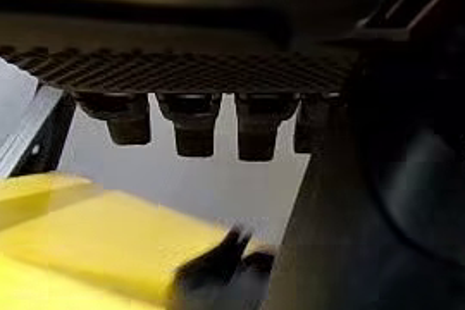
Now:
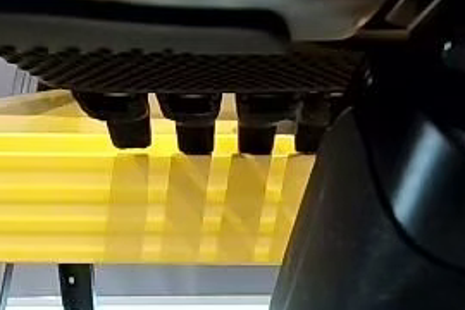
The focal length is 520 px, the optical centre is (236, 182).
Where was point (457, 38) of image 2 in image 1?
on the gripper
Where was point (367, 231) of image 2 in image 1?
on the gripper
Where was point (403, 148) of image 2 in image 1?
on the gripper
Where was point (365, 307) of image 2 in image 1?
on the gripper
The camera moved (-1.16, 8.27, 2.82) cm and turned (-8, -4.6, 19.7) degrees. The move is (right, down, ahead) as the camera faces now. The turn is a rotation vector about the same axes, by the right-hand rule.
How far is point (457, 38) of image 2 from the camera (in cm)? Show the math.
Same point in image 1: it moves with the camera, so can't triangulate
Estimated depth: about 6.7 cm
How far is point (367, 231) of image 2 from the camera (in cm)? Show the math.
Same point in image 1: it moves with the camera, so can't triangulate
Estimated depth: about 7.6 cm
